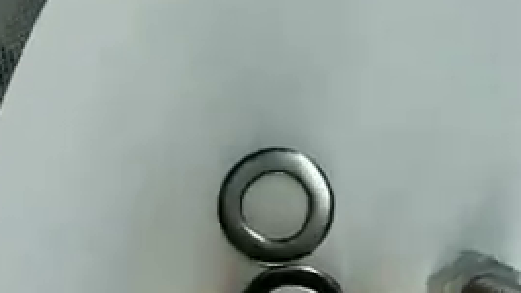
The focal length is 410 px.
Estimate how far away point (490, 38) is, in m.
0.141
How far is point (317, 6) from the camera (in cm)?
14.3
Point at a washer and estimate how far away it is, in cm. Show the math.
Location: (287, 163)
Edges: (219, 206), (332, 206)
Apparent size = 332 - 219 = 113 px
True size ~ 3.7 cm
Depth = focal length * true size / apparent size = 410 * 3.7 / 113 = 13.4 cm
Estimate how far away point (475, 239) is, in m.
0.128
